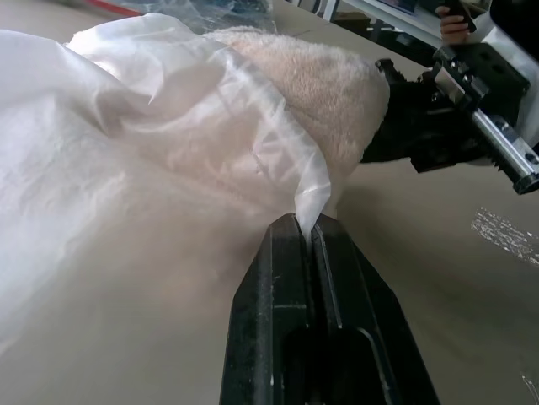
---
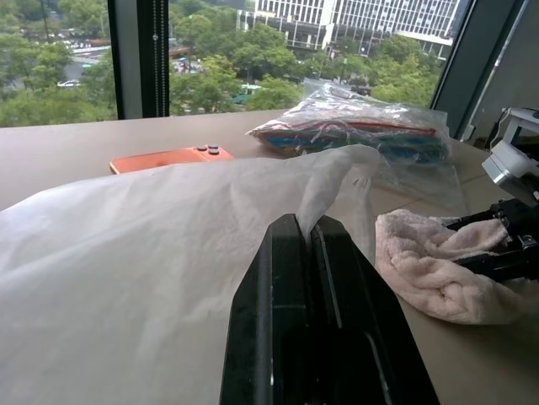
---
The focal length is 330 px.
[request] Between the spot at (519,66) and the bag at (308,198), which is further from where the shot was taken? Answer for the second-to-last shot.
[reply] spot at (519,66)
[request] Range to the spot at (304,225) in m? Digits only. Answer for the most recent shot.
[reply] 0.086
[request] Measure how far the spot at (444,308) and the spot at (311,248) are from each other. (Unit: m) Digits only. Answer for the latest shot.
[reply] 0.228
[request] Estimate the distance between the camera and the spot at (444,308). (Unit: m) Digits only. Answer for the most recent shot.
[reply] 0.257
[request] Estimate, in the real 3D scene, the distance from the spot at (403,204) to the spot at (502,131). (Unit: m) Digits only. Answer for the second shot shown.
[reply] 1.208
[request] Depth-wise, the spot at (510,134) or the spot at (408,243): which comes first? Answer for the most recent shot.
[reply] spot at (408,243)
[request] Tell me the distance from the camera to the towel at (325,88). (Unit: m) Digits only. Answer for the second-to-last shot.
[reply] 0.114
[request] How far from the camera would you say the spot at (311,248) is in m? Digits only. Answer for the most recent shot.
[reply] 0.079
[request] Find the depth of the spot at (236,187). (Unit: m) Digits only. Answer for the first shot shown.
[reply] 0.105
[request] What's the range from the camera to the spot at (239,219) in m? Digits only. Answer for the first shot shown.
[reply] 0.102
